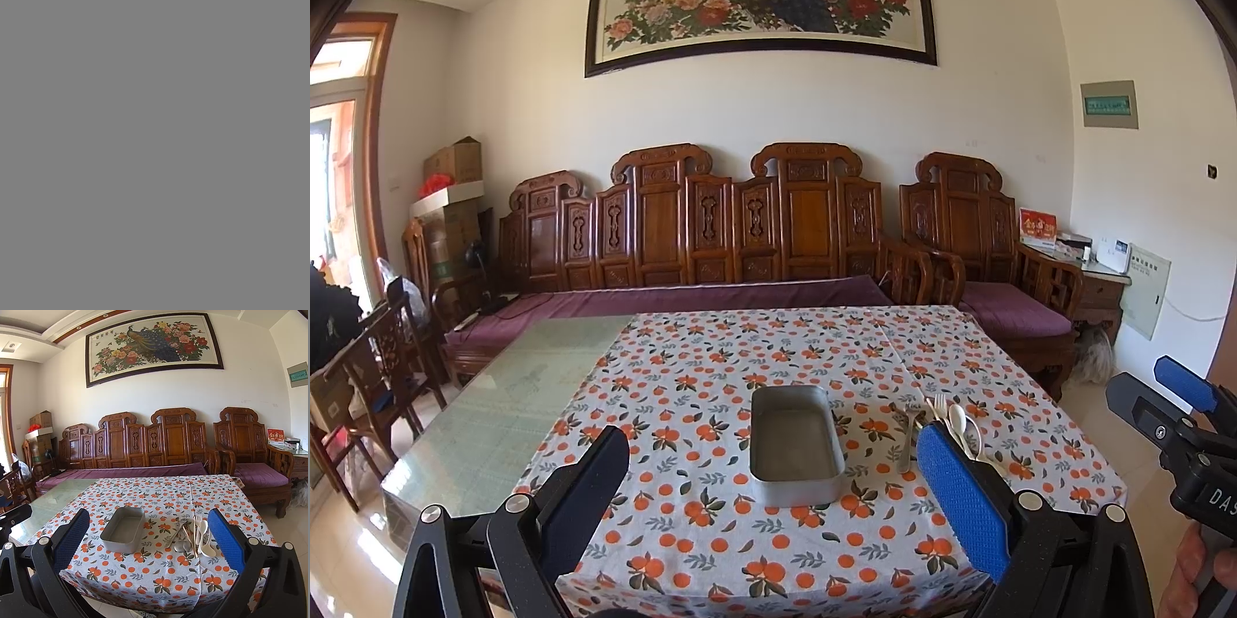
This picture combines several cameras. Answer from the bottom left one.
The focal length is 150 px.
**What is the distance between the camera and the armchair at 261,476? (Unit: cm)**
102

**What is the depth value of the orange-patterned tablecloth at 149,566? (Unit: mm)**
352

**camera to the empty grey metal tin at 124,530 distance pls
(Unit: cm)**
52

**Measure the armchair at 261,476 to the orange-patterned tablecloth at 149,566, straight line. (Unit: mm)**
1175

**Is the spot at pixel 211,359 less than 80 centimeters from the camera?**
No.

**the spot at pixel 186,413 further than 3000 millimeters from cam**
No.

